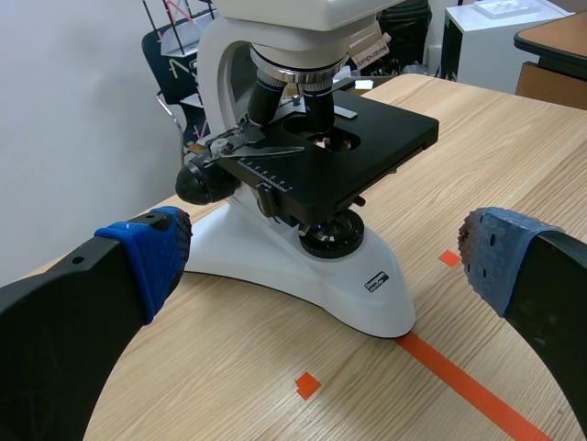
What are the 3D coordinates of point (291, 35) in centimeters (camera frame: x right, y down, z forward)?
(-0.3, -11.4, 21.4)

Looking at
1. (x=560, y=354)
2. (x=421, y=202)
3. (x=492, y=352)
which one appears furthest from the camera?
(x=421, y=202)

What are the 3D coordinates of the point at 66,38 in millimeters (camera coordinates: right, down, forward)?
(-708, -581, 1097)

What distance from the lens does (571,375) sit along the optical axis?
8.1 centimetres

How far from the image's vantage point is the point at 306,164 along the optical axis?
258 millimetres

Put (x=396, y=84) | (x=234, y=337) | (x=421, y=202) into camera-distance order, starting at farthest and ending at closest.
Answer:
(x=396, y=84), (x=421, y=202), (x=234, y=337)

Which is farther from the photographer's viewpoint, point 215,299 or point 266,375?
point 215,299

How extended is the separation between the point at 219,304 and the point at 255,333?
0.062 m

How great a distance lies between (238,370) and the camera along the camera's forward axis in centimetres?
35.1

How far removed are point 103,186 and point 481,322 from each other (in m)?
1.298

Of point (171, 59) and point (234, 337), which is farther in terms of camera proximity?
point (171, 59)

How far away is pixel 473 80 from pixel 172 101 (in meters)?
1.507

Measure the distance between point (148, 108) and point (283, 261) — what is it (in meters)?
1.312

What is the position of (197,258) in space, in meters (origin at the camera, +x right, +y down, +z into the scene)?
(-0.117, 0.037, 0.426)

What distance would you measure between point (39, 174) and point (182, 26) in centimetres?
61.1

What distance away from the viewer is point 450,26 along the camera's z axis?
1.910m

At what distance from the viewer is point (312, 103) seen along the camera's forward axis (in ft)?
0.923

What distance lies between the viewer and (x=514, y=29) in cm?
167.5

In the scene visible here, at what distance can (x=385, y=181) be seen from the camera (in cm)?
54.0

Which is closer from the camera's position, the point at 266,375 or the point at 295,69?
the point at 295,69

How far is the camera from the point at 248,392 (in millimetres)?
334

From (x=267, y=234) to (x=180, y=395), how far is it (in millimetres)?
181

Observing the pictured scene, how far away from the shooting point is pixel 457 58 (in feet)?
6.062
